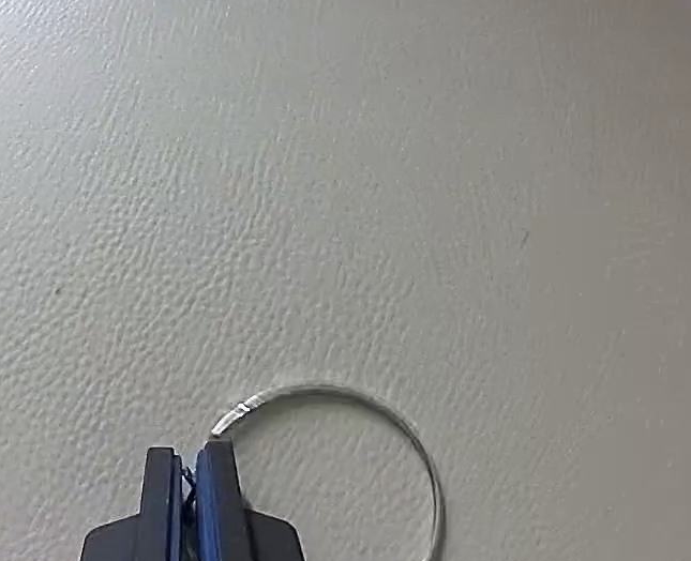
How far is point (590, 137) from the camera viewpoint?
16.6cm

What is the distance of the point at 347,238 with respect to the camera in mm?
145

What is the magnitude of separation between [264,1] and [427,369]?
0.109 meters

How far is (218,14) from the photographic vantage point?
0.168m

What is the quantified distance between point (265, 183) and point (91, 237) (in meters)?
0.041

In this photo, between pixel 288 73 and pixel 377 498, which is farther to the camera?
pixel 288 73

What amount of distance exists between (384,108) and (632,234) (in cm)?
7.0

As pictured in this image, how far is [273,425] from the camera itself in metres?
0.127

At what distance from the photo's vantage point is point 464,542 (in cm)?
12.3

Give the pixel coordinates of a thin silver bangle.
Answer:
(427,483)

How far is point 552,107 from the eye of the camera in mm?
169

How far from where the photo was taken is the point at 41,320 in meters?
0.128

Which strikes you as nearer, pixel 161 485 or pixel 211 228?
pixel 161 485

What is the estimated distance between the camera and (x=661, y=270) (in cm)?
15.3

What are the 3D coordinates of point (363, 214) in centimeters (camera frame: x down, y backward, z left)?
(-1.5, -14.8, -0.4)

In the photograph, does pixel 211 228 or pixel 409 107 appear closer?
pixel 211 228

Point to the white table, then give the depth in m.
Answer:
(278, 162), 0.151 m

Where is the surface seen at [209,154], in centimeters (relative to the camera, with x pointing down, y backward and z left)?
(-2.9, -14.9, 3.1)

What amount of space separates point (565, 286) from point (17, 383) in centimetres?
12.2
